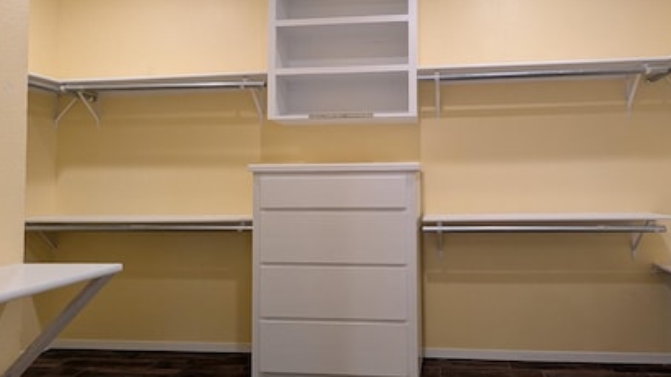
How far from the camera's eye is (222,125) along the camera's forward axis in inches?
116

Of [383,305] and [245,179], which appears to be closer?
[383,305]

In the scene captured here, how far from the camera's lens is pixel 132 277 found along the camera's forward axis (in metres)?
3.09

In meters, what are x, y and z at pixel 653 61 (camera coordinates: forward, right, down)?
(2.02, 1.63, -0.65)

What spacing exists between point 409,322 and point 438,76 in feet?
4.38

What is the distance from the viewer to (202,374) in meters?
2.64

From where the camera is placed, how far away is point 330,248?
2.29 metres

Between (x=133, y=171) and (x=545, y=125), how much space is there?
2619mm

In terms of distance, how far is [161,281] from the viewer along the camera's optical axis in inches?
120

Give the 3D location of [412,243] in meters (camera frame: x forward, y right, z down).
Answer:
(2.18, 0.39, 0.27)

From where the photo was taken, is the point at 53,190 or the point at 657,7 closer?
the point at 657,7

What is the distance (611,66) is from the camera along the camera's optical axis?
6.94ft

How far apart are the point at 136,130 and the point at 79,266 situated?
6.66 ft

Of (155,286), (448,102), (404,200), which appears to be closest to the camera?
(404,200)

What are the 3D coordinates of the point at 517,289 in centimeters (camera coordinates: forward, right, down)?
(251, 108, 60)

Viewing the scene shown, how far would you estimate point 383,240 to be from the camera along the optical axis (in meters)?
2.22

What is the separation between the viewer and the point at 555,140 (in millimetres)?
2442

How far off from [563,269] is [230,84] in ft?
7.34

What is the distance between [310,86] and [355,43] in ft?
1.23

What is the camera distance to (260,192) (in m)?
2.38

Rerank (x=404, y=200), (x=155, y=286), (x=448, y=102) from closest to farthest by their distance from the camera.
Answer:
(x=404, y=200)
(x=448, y=102)
(x=155, y=286)

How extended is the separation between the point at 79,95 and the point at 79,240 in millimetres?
927

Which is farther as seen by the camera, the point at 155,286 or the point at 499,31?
the point at 155,286
